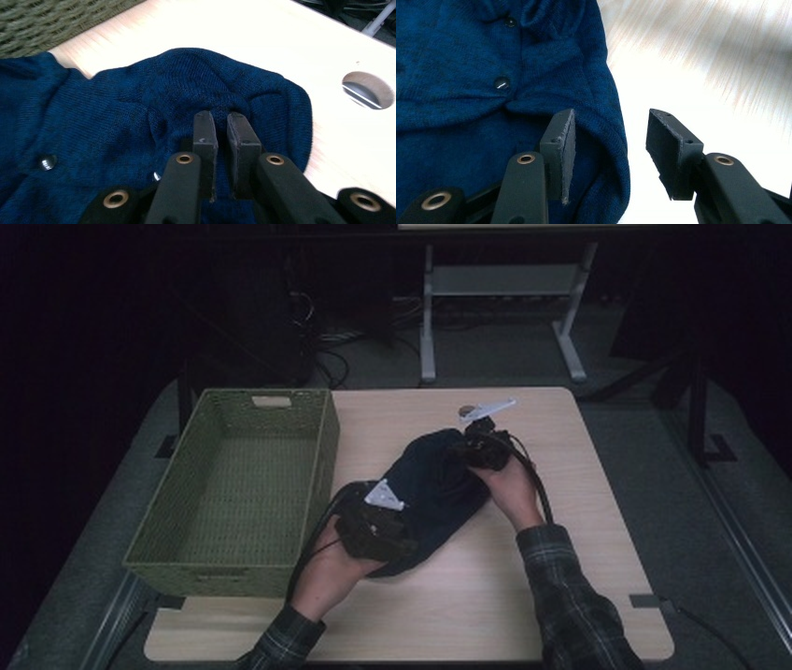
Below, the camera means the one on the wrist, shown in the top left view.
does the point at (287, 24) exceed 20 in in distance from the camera nope
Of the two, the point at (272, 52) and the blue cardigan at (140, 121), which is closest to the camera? the blue cardigan at (140, 121)
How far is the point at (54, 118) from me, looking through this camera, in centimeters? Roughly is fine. ~16 cm
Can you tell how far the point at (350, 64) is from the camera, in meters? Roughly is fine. ~0.23 m
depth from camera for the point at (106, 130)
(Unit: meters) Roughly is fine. ~0.15 m
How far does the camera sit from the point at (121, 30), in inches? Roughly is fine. ~10 in
